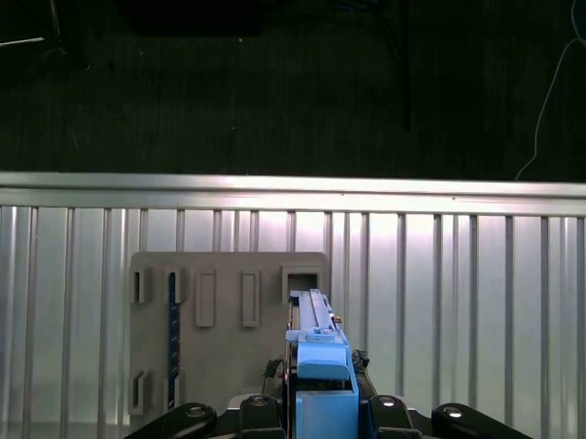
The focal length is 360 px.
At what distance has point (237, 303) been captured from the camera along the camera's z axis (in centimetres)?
37.4

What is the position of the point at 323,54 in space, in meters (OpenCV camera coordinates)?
(0.103, -0.573, 1.217)

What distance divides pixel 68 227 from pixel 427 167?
1090mm

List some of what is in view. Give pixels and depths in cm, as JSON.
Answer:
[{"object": "disk", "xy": [317, 347], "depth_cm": 12.7}]

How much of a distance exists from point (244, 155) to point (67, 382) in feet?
2.992

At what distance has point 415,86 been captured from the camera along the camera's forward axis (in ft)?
4.002

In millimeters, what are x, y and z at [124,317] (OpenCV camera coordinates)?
(-180, 100, 383)

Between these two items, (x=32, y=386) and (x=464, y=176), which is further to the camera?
(x=464, y=176)

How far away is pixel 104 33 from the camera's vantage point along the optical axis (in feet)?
3.953

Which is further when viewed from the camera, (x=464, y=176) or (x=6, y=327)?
(x=464, y=176)

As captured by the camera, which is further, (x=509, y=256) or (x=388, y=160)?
(x=388, y=160)

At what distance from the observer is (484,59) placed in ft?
4.044

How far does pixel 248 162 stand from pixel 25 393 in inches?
36.00

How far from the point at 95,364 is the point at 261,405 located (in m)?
0.354

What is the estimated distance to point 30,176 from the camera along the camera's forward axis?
1.269ft

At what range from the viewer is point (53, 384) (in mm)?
380

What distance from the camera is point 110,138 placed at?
1198 mm

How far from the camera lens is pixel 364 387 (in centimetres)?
12.0
